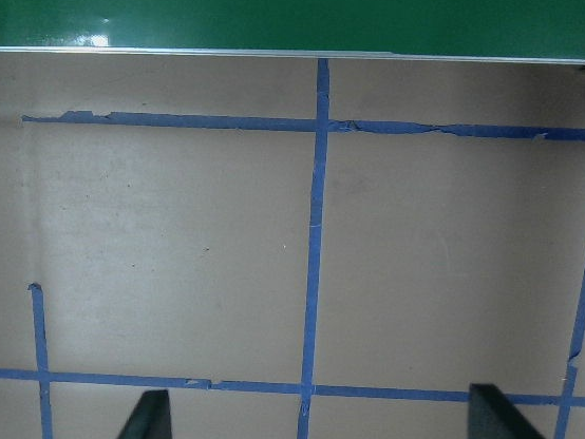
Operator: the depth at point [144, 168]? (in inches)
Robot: 16.3 inches.
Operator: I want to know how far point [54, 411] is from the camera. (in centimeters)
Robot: 46.2 centimeters.
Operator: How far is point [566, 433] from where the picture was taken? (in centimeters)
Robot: 46.4 centimeters.
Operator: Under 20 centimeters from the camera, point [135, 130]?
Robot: No.
